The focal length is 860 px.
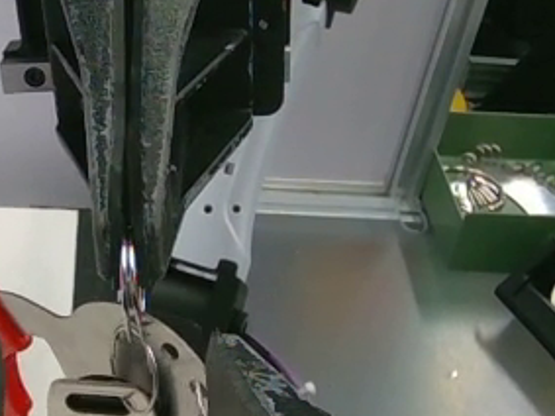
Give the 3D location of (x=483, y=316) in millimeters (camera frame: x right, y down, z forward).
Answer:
(176, 97, 791)

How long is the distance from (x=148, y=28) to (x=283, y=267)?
0.633 metres

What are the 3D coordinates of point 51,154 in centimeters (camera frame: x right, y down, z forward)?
(-22.6, -5.4, 83.1)

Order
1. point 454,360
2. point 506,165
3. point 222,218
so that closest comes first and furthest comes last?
point 222,218 < point 454,360 < point 506,165

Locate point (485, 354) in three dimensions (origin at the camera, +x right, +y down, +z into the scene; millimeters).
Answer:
(170, 124, 754)

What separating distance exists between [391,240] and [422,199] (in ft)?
0.234

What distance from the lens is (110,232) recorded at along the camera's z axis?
16.5 centimetres

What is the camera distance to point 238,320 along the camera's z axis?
1.872 feet

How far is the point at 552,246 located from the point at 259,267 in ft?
0.820

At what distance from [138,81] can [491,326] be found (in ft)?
2.162

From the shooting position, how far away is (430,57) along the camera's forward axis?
0.831 meters

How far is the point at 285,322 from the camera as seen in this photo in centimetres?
74.2

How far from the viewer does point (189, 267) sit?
1.880 feet

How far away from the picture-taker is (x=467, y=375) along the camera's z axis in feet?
2.394

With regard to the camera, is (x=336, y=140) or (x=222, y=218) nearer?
(x=222, y=218)

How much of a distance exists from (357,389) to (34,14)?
0.522 metres

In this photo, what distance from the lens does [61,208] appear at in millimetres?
871

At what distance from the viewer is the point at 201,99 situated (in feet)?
0.715

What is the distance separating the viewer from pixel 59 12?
21.2cm

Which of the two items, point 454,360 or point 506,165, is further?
point 506,165

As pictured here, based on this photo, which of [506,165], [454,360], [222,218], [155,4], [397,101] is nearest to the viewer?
[155,4]

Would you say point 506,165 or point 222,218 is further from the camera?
point 506,165

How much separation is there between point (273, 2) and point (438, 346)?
57.0 cm
